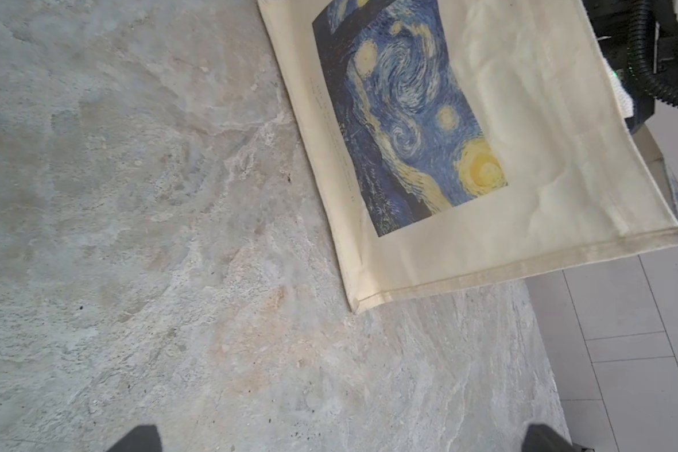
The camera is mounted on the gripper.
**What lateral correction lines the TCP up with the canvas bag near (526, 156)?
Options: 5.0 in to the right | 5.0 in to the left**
5.0 in to the right

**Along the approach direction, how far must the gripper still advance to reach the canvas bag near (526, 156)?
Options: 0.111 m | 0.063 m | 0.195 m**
0.195 m

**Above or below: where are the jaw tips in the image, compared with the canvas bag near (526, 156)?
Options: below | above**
below

